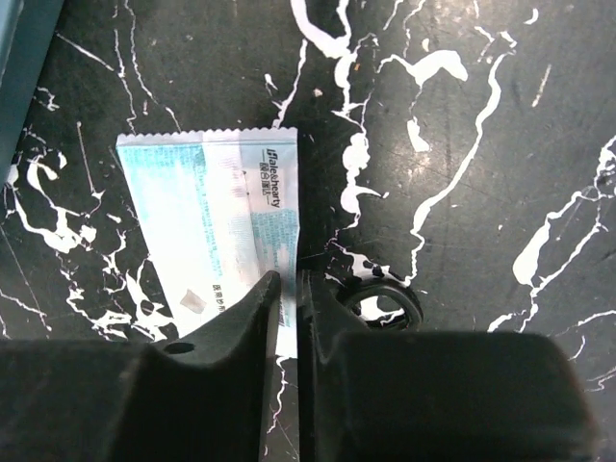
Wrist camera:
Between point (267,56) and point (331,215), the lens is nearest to point (267,56).
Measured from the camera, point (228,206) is 0.134 metres away.
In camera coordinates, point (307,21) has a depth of 0.103 metres.
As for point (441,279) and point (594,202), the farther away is point (441,279).
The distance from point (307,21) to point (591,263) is 0.128 metres.
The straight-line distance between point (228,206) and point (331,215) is 0.037 metres.
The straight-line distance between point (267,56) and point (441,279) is 0.100 metres.
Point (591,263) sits 0.136 metres from the camera.
